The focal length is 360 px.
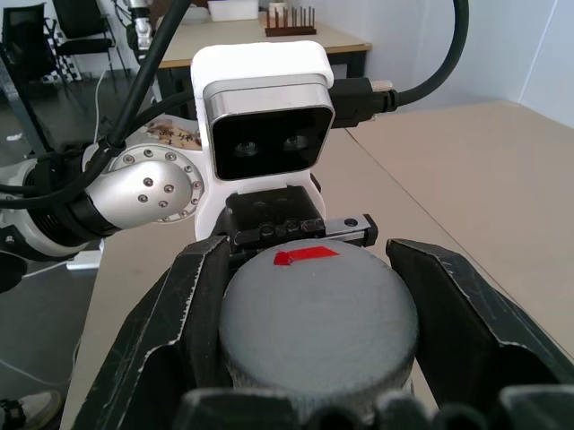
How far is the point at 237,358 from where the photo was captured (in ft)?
0.237

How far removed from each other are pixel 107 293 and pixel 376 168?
401mm

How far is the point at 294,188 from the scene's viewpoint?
15.4cm

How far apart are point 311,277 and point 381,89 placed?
3.58 inches

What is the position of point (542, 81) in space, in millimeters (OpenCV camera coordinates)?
(519, -268, 705)

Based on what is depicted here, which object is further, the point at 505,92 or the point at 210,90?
the point at 505,92

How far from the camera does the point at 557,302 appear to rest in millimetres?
330

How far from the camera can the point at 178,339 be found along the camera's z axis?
59 mm

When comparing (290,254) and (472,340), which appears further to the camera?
(290,254)

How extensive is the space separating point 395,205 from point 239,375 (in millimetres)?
425

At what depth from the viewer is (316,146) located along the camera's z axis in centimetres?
13.8

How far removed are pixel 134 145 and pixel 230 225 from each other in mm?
102

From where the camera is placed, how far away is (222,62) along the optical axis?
0.369ft

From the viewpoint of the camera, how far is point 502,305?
64 millimetres

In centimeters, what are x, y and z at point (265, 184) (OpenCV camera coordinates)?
(-0.8, -1.3, 15.2)

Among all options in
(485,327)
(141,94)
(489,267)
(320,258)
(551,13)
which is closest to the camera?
(485,327)

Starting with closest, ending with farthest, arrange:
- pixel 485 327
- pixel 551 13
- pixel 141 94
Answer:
pixel 485 327
pixel 141 94
pixel 551 13

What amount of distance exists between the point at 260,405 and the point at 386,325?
0.035m

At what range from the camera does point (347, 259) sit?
0.094 m

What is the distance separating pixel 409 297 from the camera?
0.269ft

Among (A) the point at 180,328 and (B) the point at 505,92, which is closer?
(A) the point at 180,328

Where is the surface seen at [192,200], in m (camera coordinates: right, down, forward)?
(-0.058, -0.009, 0.226)

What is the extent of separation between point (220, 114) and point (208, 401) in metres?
0.084
